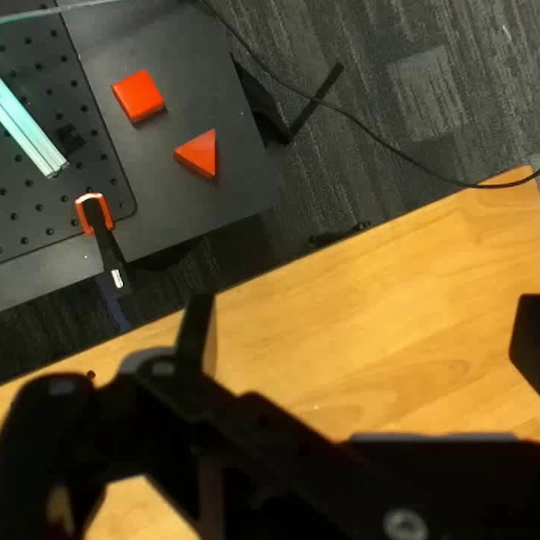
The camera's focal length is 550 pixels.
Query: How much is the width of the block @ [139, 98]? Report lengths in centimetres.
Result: Roughly 4.0 centimetres.
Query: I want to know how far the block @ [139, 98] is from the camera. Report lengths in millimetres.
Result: I'd say 555 millimetres.
